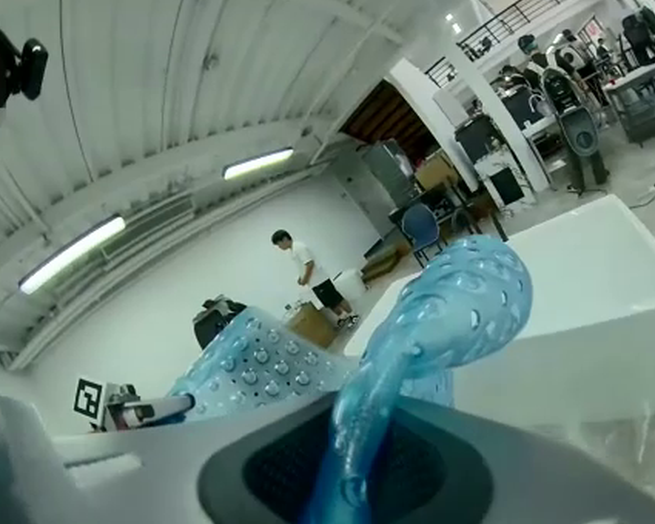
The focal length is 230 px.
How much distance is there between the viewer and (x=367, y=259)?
5495 millimetres

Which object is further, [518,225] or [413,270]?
[413,270]

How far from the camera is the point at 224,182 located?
3624 mm

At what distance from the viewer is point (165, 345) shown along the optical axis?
286.9cm

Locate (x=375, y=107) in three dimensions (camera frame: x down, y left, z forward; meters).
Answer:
(-2.980, -0.853, 3.975)

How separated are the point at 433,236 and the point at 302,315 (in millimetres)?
2031

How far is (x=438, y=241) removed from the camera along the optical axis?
8.478ft

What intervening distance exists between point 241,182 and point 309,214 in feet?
5.381

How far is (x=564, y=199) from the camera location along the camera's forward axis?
1.798m

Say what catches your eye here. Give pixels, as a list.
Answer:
- mat [460, 299]

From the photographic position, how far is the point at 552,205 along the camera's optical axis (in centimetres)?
191.0

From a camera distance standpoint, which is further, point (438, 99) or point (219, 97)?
point (438, 99)

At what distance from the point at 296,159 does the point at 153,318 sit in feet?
12.420

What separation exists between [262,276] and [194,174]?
1.983 meters

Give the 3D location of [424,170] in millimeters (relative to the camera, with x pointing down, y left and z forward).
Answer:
(-1481, -1513, 3390)

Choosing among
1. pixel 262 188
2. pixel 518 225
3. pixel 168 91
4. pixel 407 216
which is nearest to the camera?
pixel 168 91

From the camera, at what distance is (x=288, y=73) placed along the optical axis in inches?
89.39

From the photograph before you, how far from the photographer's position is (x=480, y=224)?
300.4 centimetres
